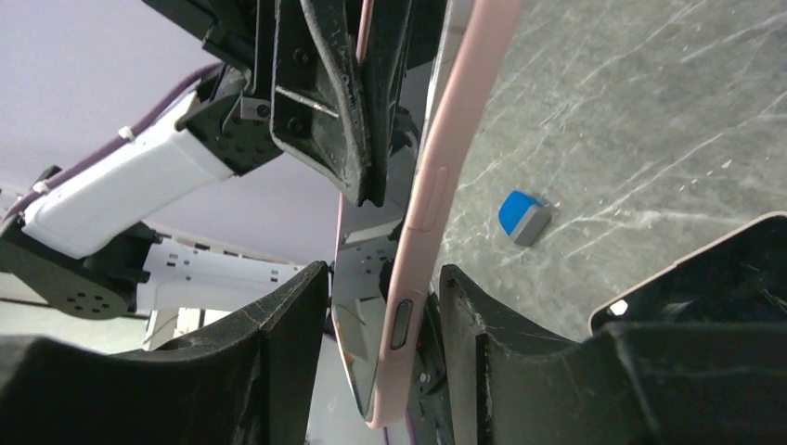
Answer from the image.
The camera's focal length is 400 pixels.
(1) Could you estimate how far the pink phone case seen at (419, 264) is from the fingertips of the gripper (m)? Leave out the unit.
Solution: 0.035
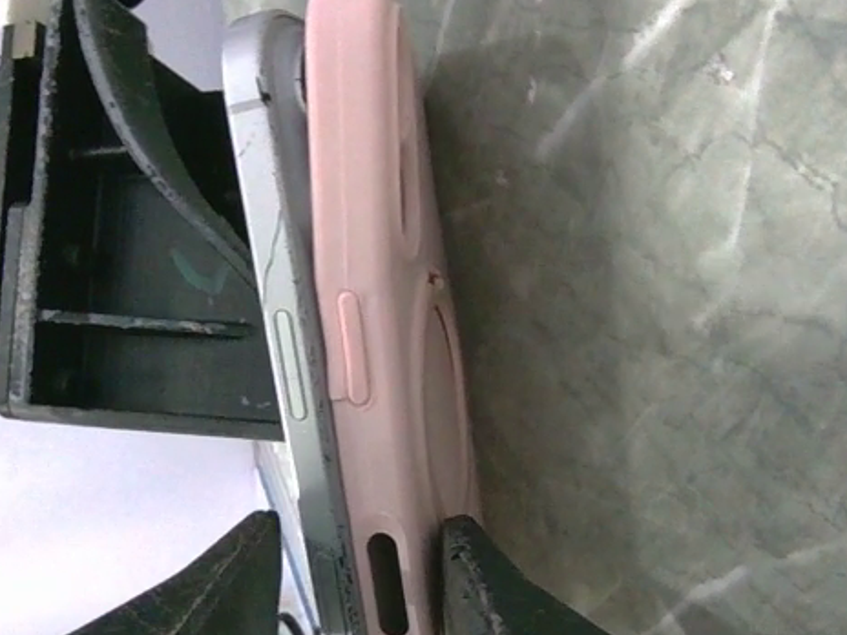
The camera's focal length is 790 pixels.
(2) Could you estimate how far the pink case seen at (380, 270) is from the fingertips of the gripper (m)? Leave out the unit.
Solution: 0.052
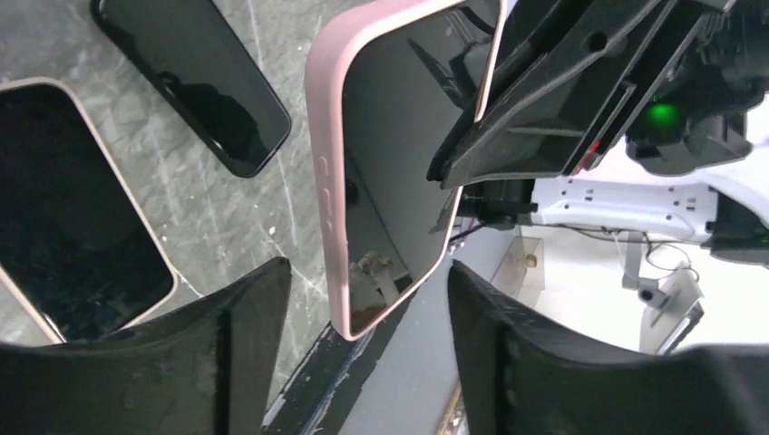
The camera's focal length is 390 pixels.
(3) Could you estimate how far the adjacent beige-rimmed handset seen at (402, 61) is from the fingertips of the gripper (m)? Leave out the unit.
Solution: 0.076
